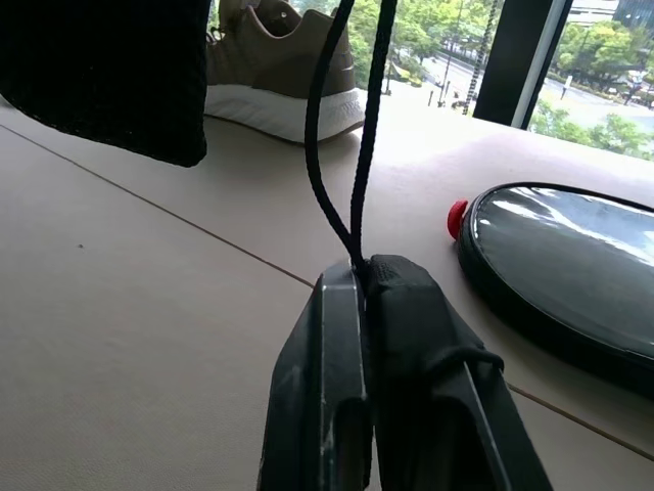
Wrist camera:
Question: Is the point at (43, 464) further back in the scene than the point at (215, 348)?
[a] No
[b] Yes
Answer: a

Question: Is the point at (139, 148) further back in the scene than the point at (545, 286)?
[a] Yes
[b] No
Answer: b

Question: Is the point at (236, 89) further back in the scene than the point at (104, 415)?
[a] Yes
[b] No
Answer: a

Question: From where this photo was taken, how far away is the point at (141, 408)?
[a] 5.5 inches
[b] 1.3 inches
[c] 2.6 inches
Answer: a

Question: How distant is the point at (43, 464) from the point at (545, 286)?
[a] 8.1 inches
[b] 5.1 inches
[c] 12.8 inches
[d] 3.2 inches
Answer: a

